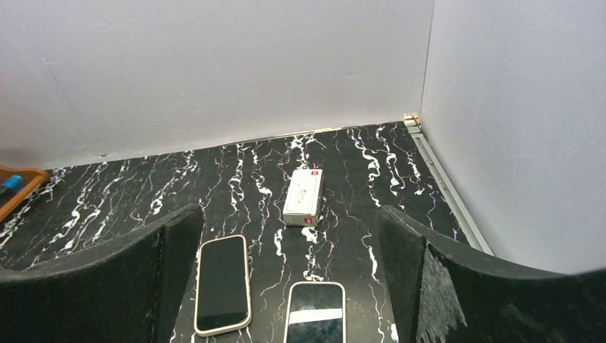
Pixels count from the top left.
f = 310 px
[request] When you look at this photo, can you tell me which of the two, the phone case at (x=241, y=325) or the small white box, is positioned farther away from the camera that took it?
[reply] The small white box
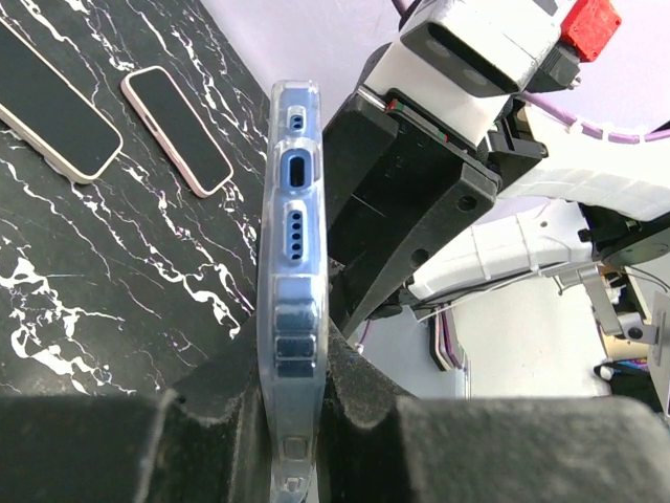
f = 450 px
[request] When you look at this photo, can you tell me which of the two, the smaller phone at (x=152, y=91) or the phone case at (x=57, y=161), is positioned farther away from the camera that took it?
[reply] The smaller phone
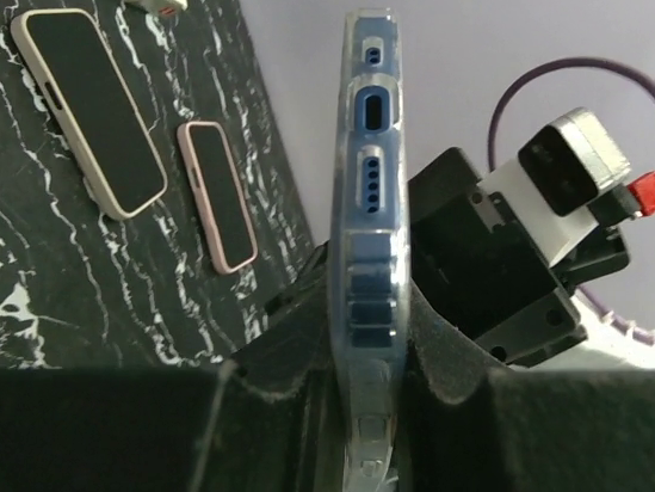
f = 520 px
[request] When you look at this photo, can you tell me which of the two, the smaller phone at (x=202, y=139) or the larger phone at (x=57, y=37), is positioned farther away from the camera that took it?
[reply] The smaller phone
